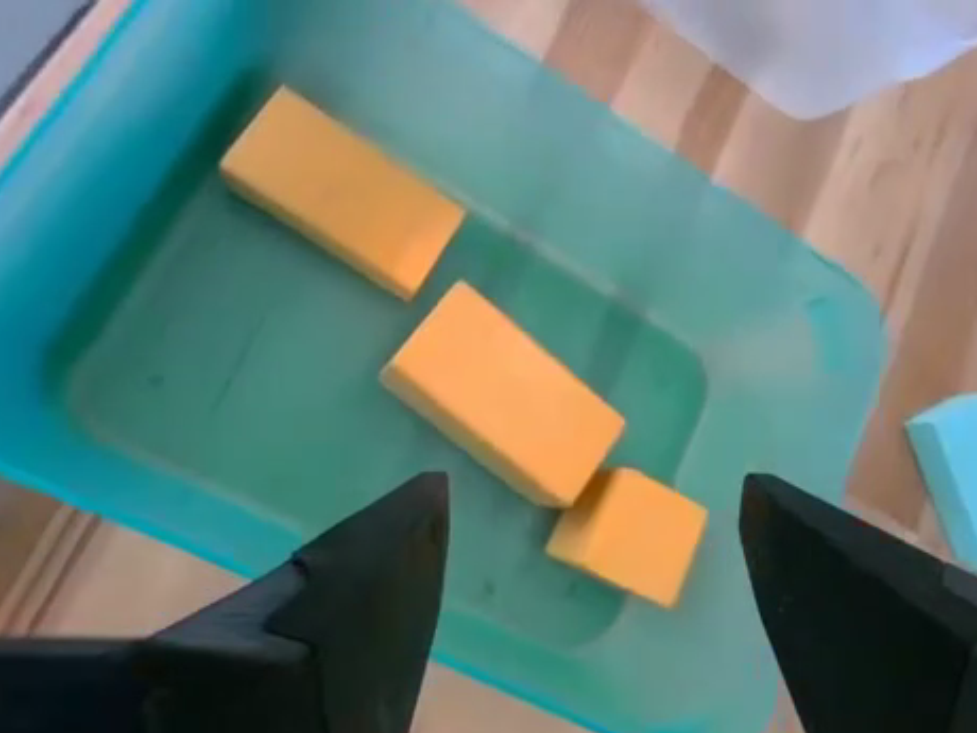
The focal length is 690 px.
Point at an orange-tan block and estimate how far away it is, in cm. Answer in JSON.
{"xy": [631, 530], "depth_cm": 18.8}
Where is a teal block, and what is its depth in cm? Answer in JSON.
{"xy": [956, 442], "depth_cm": 25.1}
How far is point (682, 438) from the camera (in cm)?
22.9
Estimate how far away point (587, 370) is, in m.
0.222
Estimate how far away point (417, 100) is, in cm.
18.9
